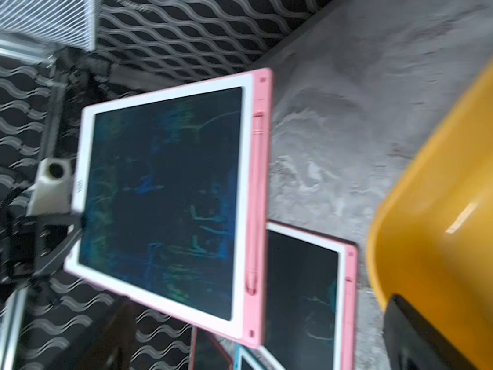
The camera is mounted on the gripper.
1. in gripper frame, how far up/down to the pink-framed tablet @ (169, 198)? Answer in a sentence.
For the arm to point straight at the pink-framed tablet @ (169, 198), its up/down shift in gripper coordinates is 79 mm down.
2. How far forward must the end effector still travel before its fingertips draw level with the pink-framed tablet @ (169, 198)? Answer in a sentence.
The approach-axis offset between the TCP and the pink-framed tablet @ (169, 198) is 170 mm.
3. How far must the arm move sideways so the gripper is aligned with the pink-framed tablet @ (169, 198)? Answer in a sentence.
The horizontal offset in the image from the tool tip to the pink-framed tablet @ (169, 198) is 91 mm left.
